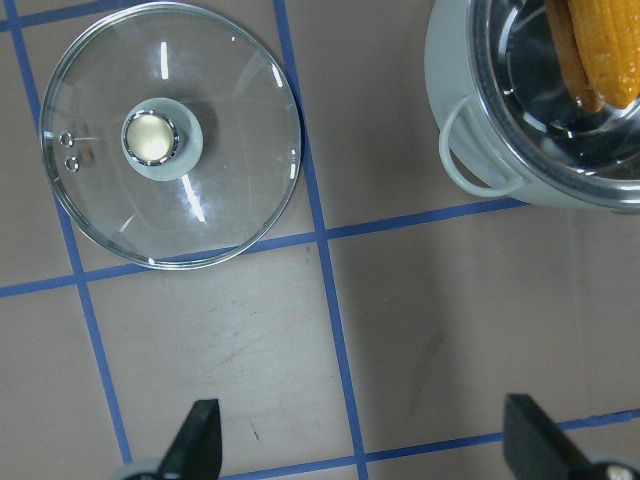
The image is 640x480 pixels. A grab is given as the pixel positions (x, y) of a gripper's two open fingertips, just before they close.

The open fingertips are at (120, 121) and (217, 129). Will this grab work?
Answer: Yes

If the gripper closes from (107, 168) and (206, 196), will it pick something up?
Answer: No

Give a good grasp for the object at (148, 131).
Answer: [[119, 125], [218, 160]]

